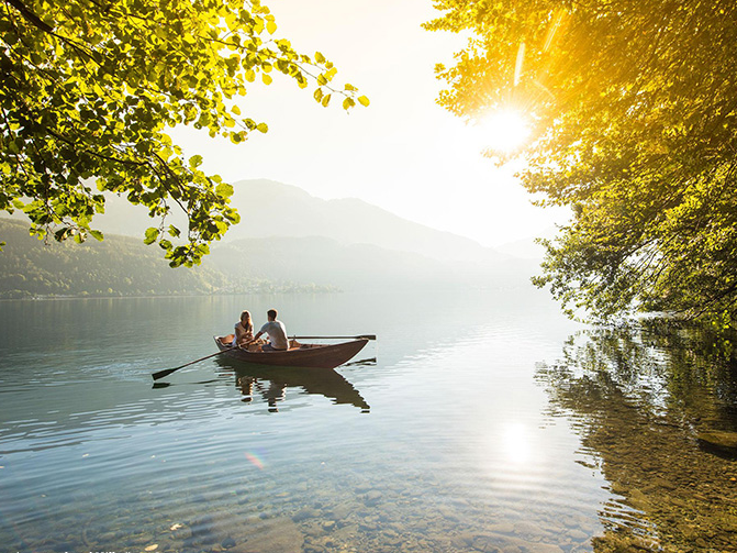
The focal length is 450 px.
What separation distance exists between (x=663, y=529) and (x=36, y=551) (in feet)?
31.4

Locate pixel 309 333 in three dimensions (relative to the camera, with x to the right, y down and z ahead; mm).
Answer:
(-6181, 6062, 47597)

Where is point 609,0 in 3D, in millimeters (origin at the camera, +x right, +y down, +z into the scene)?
(3414, -3902, 6214)

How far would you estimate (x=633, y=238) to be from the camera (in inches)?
509

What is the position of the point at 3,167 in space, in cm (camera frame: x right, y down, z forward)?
(-475, -142, 611)

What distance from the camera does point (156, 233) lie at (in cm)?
565

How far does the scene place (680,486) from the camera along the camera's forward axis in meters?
8.10

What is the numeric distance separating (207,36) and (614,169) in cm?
1445

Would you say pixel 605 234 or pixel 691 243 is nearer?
pixel 691 243

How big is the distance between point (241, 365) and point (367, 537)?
59.1 feet

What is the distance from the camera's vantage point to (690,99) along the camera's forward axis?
7.05 meters

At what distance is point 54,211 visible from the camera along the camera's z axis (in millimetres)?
5732

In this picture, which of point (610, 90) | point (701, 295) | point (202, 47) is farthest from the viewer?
point (701, 295)

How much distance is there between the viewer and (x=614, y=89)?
7273mm

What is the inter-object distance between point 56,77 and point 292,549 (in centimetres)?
704

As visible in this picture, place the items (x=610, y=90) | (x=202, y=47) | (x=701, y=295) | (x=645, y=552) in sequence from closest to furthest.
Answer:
(x=202, y=47) → (x=645, y=552) → (x=610, y=90) → (x=701, y=295)

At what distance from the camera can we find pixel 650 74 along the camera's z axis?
694cm

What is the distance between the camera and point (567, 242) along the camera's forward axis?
21190 mm

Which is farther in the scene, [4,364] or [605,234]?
[4,364]

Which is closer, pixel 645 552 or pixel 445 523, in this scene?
pixel 645 552

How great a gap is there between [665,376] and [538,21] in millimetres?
18288

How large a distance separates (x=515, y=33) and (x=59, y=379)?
25.1 m

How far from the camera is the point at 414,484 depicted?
29.7 feet
